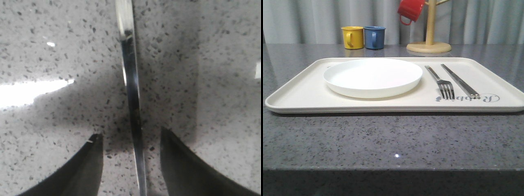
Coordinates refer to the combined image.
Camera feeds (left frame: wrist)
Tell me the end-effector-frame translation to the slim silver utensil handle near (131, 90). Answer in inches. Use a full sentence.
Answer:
The gripper-frame move from the fingertips to the slim silver utensil handle near (131, 90) is 0 in to the left, 1 in up and 1 in forward.
